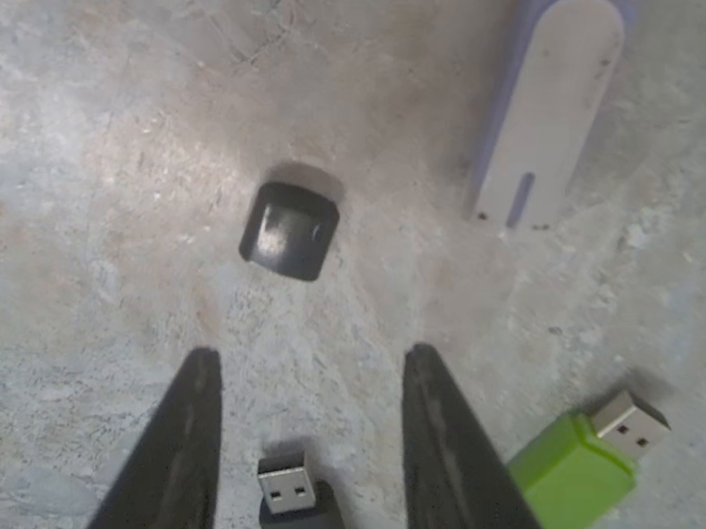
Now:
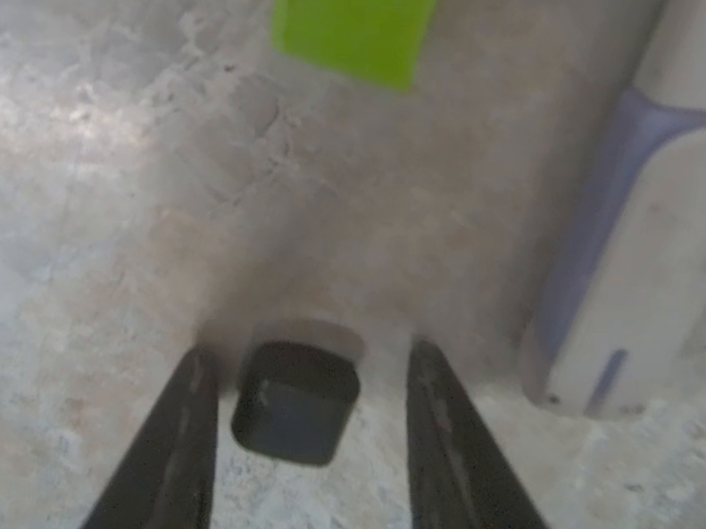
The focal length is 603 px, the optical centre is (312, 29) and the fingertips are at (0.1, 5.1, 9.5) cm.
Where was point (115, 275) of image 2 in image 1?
[158, 121]
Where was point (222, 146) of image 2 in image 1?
[246, 15]
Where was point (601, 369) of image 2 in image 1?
[516, 190]
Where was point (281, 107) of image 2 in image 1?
out of view
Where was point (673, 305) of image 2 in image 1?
[564, 135]
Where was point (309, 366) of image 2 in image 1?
[302, 196]
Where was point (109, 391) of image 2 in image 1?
[144, 225]
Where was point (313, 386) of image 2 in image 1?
[305, 208]
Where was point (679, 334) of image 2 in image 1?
[570, 161]
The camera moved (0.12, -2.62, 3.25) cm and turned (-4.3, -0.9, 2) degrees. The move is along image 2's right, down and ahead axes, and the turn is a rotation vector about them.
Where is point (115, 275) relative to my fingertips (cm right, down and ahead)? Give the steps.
In image 1: (158, 121)
Lens distortion: small
Without the rotation = (158, 121) rotated by (4.3, 0.9, -2) degrees = (172, 80)
Disparity in y = 80 − 275 = -195 px
Pixels from centre = 80 − 29 = 51 px
Depth = (focal length × move down − pixels from centre × move ahead) / disparity = (603 × (-2.62) − 51 × 3.25) / (-195) = (-1579.86 − 165.75) / (-195) = -1745.61 / (-195) = 9.0 cm
Right of the camera ≈ -2.9 cm
Down from the camera ≈ 3.4 cm
From the fingertips = (right, down, depth) − fingertips = (-2.9, 3.4, 9.0) − (0.1, 5.1, 9.5) = (-3.0, -1.7, -0.5) cm
Between the fingers? maybe
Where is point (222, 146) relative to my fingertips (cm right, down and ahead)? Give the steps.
In image 1: (246, 15)
Lens distortion: small
Without the rotation = (246, 15) rotated by (4.3, 0.9, -2) degrees = (254, -28)
Disparity in y = -28 − 146 = -174 px
Pixels from centre = -28 − 29 = -57 px
Depth = (focal length × move down − pixels from centre × move ahead) / disparity = (603 × (-2.62) − (-57) × 3.25) / (-174) = (-1579.86 − (-185.25)) / (-174) = -1394.61 / (-174) = 8.0 cm
Right of the camera = (x − centre x) × depth / focal length = (222 − 312) × 8.0 / 603 = -1.2 cm
Down from the camera = (y − centre y) × depth / focal length = (146 − 29) × 8.0 / 603 = 1.6 cm
From the fingertips = (right, down, depth) − fingertips = (-1.2, 1.6, 8.0) − (0.1, 5.1, 9.5) = (-1.3, -3.5, -1.5) cm
Between the fingers? no
